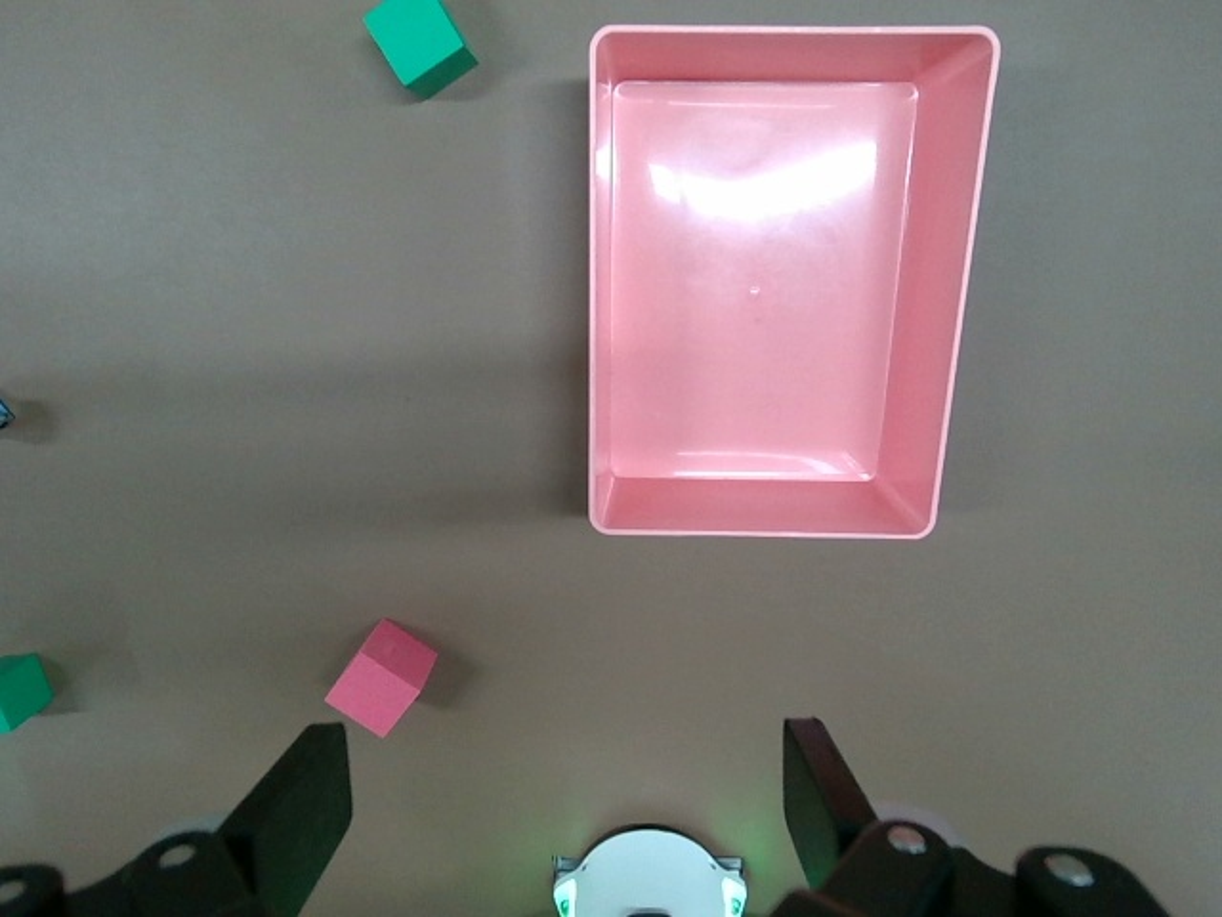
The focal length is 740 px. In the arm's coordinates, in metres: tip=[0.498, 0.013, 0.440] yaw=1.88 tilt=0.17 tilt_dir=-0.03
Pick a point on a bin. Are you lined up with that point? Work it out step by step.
Bin: at (955, 289)
Going straight down, the gripper lands at: (626, 385)
Gap right in the image ≈ 0.218 m
Gap up in the image ≈ 0.077 m
Image right, in the arm's axes = (cos(yaw), sin(yaw)) = (cos(1.88), sin(1.88)) = (-0.304, 0.953)
Image up, in the arm's axes = (-sin(yaw), cos(yaw)) = (-0.953, -0.304)
Move = gap right * image right + gap up * image up = 0.218 * (-0.304, 0.953) + 0.077 * (-0.953, -0.304) = (-0.140, 0.184) m
New position = tip + move = (0.498, 0.013) + (-0.140, 0.184) = (0.358, 0.197) m
Distance to move = sqrt((-0.140)^2 + 0.184^2) = 0.231 m
Lined up (within 0.02 m)? 0.231 >= 0.02, so no
